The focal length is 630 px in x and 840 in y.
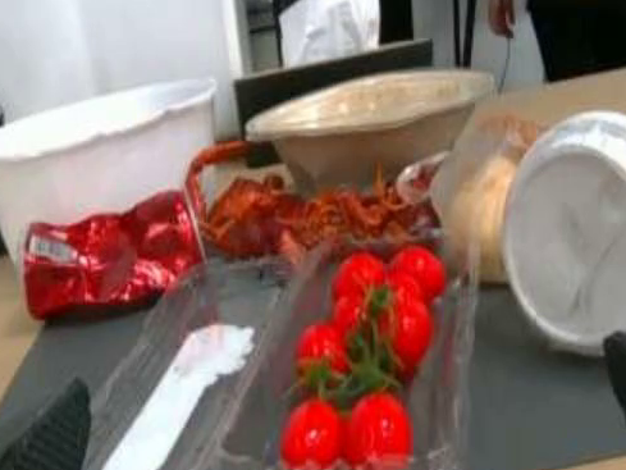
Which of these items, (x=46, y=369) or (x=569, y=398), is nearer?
(x=569, y=398)

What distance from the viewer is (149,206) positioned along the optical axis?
16.88 inches

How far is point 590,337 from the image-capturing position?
281 mm

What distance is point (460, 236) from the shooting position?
37.1 cm

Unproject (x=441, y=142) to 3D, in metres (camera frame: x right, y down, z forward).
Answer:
(0.099, -0.051, 0.488)

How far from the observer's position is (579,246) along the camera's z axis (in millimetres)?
279

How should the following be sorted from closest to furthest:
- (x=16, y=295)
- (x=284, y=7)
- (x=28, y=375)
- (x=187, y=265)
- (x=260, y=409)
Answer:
1. (x=260, y=409)
2. (x=28, y=375)
3. (x=187, y=265)
4. (x=16, y=295)
5. (x=284, y=7)

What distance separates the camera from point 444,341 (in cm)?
31.1

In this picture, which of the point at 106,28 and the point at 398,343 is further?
the point at 106,28

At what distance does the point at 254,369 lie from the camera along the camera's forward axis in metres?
0.28

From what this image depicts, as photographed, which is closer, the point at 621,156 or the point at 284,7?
the point at 621,156

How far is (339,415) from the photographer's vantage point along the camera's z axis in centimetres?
25.4

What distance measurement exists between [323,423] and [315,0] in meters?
0.56

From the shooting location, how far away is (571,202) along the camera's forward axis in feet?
0.92

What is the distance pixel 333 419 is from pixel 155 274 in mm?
213

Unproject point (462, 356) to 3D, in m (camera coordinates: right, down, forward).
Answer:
(0.060, 0.037, 0.247)

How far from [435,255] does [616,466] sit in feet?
0.51

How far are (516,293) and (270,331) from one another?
12.0cm

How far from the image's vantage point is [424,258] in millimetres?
349

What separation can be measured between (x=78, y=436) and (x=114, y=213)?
0.37 m

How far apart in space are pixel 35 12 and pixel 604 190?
2.247 feet

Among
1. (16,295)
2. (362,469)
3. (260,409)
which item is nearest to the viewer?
(362,469)

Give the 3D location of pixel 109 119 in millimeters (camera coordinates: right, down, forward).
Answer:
(-201, -84, 628)
